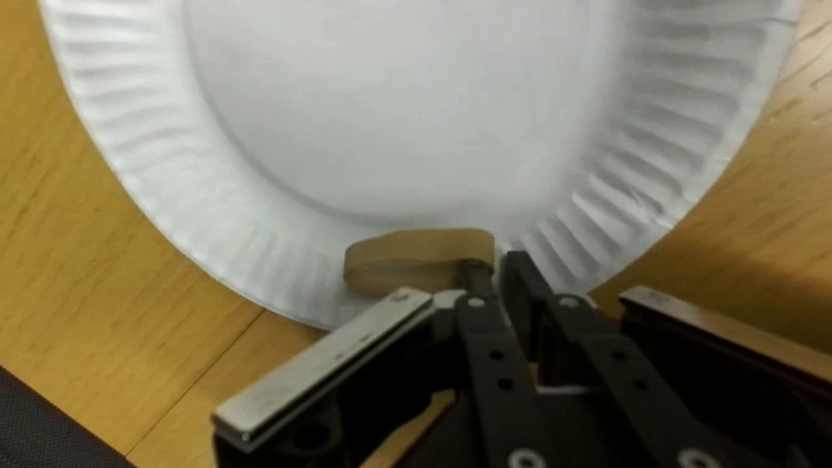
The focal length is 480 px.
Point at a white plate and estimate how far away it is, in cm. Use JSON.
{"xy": [310, 124], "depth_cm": 17.5}
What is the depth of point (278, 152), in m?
0.180
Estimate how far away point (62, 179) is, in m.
0.205
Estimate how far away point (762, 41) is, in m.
0.133
